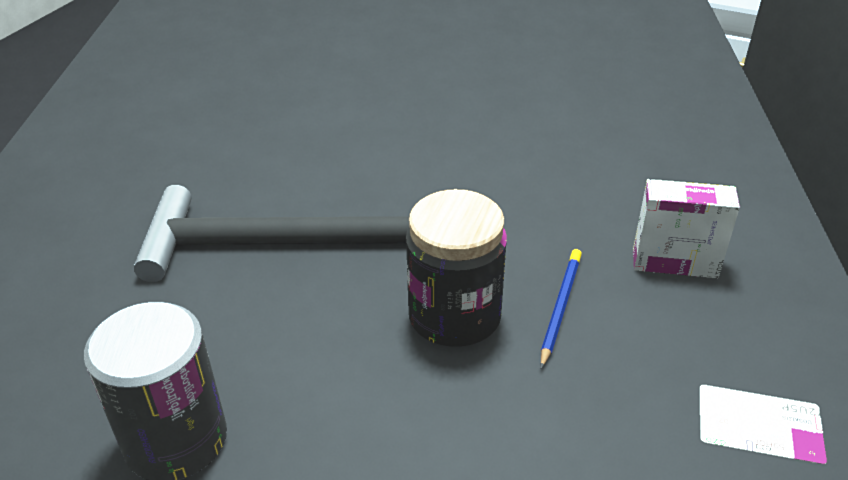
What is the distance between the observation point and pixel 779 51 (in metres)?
1.423

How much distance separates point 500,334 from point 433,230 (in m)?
0.122

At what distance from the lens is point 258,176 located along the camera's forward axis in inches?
33.71

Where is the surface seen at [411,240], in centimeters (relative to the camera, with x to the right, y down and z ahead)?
(-1.0, 0.0, 63.2)

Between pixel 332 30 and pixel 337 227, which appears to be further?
pixel 332 30

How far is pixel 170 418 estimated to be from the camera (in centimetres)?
53.4

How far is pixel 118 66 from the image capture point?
1041 mm

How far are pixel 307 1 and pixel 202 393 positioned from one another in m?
0.775

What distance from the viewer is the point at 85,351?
528mm

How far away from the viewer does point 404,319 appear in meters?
0.696

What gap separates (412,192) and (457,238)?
0.763 feet

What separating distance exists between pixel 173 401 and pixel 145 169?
1.334 ft

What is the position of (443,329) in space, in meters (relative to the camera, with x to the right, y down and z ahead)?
(0.015, 0.071, 0.653)

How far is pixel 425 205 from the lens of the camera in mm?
638

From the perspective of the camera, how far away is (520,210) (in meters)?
0.808

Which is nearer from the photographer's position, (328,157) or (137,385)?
(137,385)
